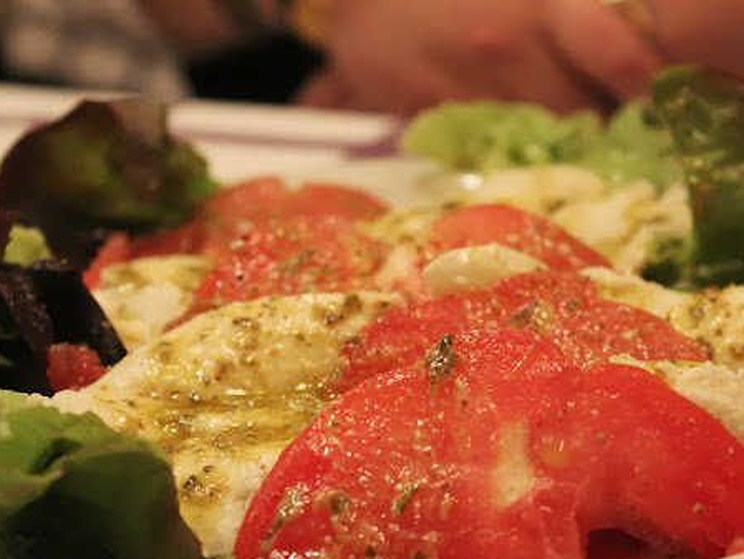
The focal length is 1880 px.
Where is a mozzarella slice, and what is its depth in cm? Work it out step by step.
Pixel: (231, 395)
Edge pixels: (161, 445), (373, 292)
Span in the image = sqrt((373 - 161)^2 + (445 - 292)^2) = 261 px
Actual span ≈ 4.7 cm
Depth = focal length * actual span / span in the image = 1880 * 4.7 / 261 = 33.9 cm
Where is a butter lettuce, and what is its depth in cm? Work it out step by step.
Pixel: (542, 141)
Edge pixels: (406, 128), (671, 148)
Span in the image = sqrt((671 - 406)^2 + (148 - 128)^2) = 266 px
Actual span ≈ 7.0 cm
Depth = focal length * actual span / span in the image = 1880 * 7.0 / 266 = 49.5 cm
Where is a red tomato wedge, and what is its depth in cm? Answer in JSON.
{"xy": [494, 480], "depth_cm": 29.5}
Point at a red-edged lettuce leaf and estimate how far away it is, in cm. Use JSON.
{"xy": [736, 173], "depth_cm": 38.5}
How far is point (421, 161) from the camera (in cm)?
50.0
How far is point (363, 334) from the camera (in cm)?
34.5
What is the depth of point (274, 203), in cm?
44.7
